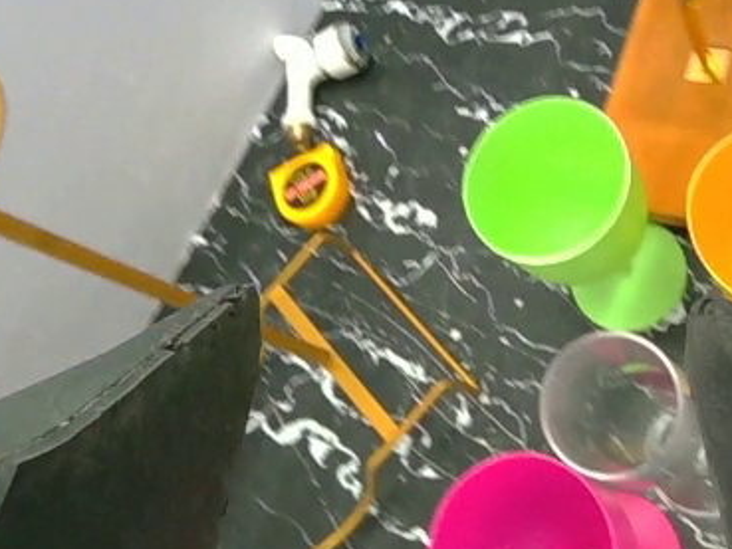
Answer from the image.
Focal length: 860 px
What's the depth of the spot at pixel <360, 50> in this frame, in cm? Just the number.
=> 67.5
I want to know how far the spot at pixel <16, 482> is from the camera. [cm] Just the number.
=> 8.0
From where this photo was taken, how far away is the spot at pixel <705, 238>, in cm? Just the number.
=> 35.8
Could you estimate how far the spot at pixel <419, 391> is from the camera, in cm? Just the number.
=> 58.5
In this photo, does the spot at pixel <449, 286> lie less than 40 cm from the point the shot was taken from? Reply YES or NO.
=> NO.
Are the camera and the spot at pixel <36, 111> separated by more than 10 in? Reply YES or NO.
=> YES.
